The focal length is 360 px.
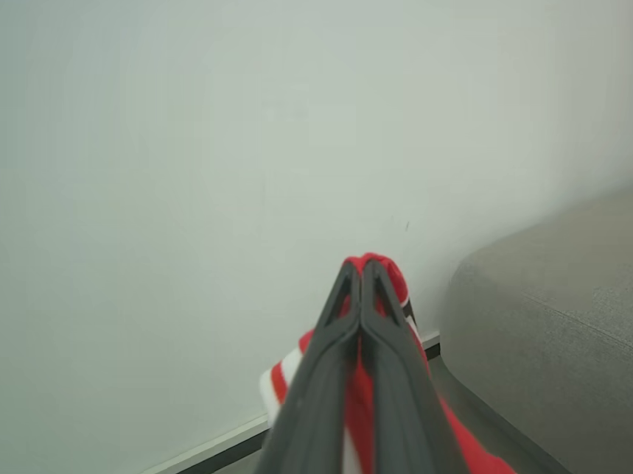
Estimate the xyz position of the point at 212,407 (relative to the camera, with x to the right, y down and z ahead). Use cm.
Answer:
(-18.6, 30.7, 64.5)

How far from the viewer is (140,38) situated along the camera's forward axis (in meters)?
0.47

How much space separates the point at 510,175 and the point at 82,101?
80.2 cm

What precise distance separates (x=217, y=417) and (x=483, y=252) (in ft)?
1.87

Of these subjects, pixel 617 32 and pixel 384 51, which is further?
pixel 617 32

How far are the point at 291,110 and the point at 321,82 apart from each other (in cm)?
6.6

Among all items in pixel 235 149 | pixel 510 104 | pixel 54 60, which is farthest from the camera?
pixel 510 104

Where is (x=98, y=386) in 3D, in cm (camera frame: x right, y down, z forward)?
(-33.0, 22.8, 55.6)

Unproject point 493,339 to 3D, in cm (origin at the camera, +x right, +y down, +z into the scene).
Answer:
(27.6, 16.0, 52.3)

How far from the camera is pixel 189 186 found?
537 mm

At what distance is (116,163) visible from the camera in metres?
0.49

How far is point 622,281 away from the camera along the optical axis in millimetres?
441

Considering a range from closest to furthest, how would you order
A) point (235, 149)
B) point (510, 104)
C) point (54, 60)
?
1. point (54, 60)
2. point (235, 149)
3. point (510, 104)

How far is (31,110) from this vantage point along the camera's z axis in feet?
1.47

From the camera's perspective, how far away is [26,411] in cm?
52.4

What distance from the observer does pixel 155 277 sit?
1.804 feet

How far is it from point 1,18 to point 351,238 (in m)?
0.54

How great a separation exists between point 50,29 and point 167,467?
0.68 metres

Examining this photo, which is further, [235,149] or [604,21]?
[604,21]

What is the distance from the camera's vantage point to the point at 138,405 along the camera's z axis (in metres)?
0.59

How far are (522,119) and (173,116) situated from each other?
70.3 centimetres

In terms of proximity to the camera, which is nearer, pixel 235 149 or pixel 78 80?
pixel 78 80

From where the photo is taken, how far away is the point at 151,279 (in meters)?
0.55
